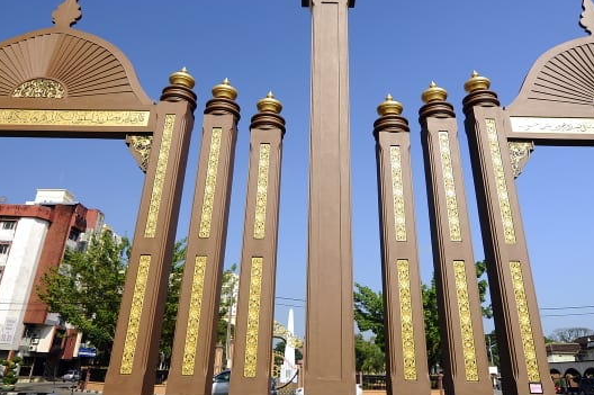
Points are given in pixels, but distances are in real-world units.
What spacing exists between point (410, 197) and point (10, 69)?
7312 mm

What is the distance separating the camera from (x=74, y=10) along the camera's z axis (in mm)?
8528

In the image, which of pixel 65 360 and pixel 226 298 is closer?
pixel 226 298

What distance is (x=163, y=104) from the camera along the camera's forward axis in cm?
735

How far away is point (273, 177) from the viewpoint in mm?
6803

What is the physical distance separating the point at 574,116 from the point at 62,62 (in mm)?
8888

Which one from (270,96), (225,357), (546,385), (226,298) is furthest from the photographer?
(225,357)

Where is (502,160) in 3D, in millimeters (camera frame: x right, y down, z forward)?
(3207, -582, 6785)

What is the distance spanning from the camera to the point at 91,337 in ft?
62.7

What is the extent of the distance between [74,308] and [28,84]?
13.8 meters

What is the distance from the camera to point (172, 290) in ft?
62.1

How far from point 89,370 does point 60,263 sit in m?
12.6

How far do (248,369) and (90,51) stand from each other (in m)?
6.07

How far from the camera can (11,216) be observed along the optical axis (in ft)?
106

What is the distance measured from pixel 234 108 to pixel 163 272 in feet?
9.14

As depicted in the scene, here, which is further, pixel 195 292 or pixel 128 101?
pixel 128 101

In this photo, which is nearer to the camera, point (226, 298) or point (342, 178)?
point (342, 178)

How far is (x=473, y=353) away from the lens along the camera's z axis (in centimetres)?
591

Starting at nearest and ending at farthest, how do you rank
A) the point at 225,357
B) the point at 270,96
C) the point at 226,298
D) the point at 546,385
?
the point at 546,385
the point at 270,96
the point at 226,298
the point at 225,357

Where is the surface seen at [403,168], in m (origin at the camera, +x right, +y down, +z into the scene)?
(1.64, -0.46, 6.78)

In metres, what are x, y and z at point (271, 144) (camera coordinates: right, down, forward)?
(-0.39, -0.84, 7.04)

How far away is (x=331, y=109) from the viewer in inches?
284

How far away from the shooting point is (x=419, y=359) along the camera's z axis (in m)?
5.84
